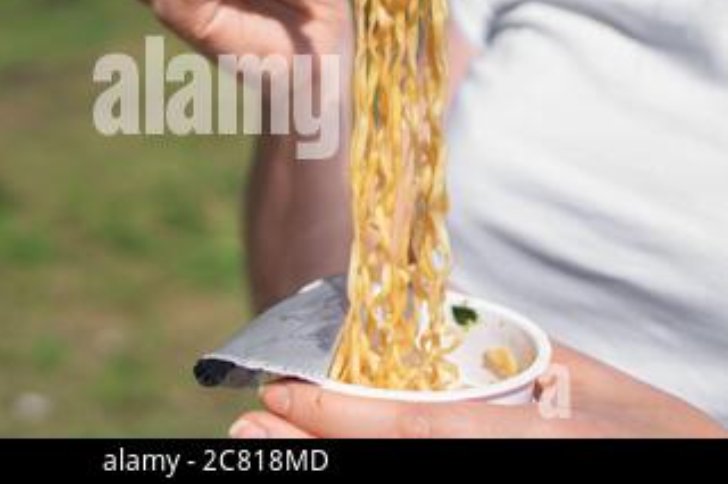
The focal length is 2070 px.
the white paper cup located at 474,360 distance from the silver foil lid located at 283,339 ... 3.4 inches
